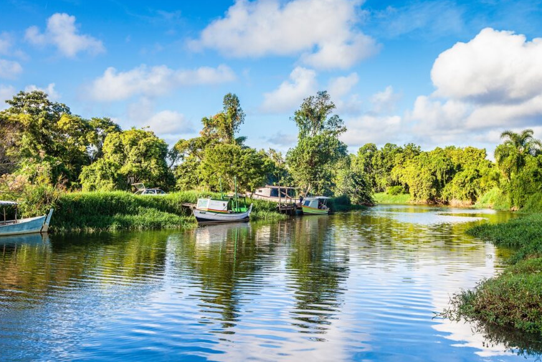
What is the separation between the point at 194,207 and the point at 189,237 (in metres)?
11.2

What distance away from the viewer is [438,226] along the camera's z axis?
1543 inches

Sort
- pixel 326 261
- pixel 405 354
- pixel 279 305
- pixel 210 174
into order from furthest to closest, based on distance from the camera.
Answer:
pixel 210 174, pixel 326 261, pixel 279 305, pixel 405 354

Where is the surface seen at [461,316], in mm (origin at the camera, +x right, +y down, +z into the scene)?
(4387, 3111, 11035)

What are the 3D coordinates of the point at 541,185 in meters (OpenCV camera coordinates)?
(26.45, 0.44, 47.35)

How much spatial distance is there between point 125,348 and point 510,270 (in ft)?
41.1

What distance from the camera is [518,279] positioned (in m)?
11.0

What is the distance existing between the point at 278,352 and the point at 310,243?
18.4 metres

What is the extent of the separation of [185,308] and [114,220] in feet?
77.7

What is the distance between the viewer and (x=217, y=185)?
52.8 metres

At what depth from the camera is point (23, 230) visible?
93.1ft

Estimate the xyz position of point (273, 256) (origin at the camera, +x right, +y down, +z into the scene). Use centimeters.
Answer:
(12, 337, 2131)

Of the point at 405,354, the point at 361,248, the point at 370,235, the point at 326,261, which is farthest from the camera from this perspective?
the point at 370,235

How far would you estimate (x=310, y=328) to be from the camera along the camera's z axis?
10077 millimetres

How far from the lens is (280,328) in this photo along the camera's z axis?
10001mm

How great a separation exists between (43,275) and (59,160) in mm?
32214

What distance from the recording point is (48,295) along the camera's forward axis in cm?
1289

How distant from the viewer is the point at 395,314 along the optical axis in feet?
37.1

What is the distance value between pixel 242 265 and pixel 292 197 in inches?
1743

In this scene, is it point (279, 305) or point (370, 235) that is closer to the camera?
point (279, 305)

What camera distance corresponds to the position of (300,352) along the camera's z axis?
28.0 ft

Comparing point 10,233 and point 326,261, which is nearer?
point 326,261

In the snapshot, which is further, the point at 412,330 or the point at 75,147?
the point at 75,147
